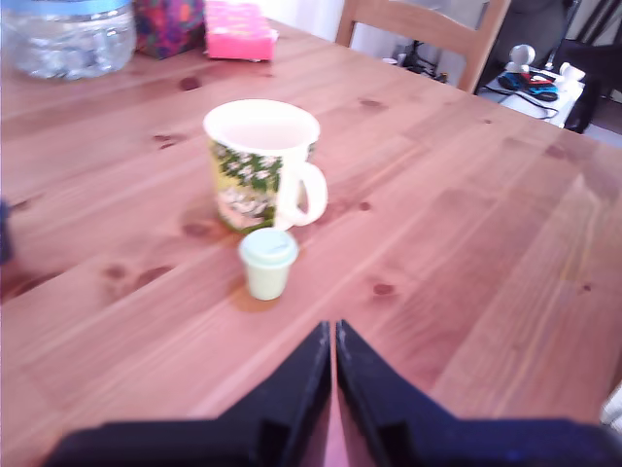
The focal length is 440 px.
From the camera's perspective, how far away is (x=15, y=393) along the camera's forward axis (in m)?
0.230

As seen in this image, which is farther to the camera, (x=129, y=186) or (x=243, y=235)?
(x=129, y=186)

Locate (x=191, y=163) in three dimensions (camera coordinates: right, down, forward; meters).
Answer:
(-0.115, -0.069, 0.413)

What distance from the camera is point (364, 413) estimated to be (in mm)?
79

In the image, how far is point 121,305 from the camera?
281 mm

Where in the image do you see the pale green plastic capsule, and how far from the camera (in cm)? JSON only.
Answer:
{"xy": [266, 263], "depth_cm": 27.0}

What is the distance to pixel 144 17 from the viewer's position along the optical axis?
56.0 cm

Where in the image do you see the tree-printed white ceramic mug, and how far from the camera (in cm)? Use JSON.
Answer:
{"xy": [260, 164], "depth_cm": 29.9}

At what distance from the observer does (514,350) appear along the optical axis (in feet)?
0.950

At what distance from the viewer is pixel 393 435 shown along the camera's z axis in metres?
0.060

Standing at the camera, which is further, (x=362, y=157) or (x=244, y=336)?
(x=362, y=157)

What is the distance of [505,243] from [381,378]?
32.3cm

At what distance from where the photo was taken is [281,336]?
27.7 cm

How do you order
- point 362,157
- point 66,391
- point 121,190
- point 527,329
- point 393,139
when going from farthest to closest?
point 393,139 → point 362,157 → point 121,190 → point 527,329 → point 66,391

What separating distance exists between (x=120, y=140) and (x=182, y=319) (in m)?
0.235

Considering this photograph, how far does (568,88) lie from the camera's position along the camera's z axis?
1655mm

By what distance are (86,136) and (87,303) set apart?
21.6 cm

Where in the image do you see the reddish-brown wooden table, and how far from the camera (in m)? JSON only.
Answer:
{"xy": [467, 242], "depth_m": 0.371}

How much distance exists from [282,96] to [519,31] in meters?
1.530

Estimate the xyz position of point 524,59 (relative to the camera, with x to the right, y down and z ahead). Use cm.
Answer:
(81.0, -68.4, 169.8)
